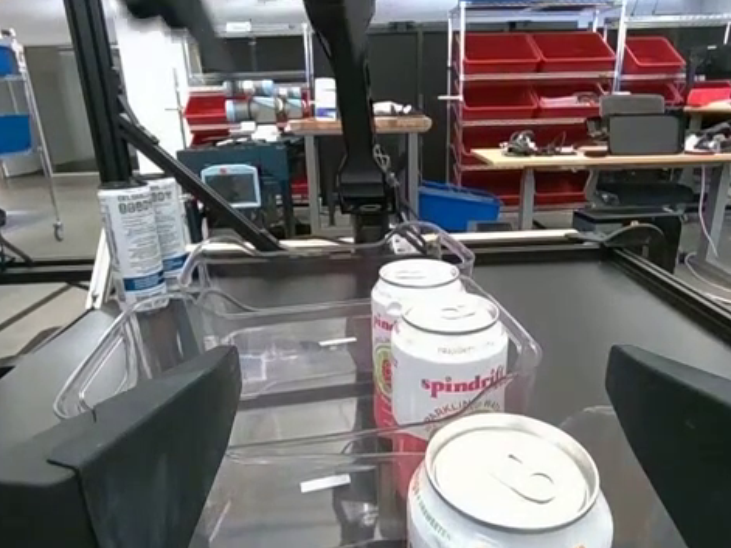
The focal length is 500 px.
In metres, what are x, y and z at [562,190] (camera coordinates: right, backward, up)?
(1.070, -2.692, 0.455)

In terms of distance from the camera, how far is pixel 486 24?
2.98m

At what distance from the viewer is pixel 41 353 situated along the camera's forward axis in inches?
20.46

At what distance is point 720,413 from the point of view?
7.4 centimetres

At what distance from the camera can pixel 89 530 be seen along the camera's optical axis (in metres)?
0.06

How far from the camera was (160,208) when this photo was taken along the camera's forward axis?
0.59 meters

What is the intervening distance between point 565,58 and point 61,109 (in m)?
3.79

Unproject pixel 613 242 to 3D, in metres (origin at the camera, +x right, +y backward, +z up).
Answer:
(0.389, -0.773, 0.049)

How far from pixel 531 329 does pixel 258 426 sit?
1.027 feet

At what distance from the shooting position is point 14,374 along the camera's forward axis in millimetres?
481

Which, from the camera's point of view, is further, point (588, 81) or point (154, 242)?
point (588, 81)

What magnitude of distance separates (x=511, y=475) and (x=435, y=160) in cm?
287.9

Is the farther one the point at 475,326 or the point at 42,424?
the point at 42,424

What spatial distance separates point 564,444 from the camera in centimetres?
17.6

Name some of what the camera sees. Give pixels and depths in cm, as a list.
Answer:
- orange cans (509,475): 16.2 cm

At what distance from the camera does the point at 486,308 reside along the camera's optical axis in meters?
0.28

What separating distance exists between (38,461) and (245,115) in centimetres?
280.5

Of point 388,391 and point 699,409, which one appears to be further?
point 388,391
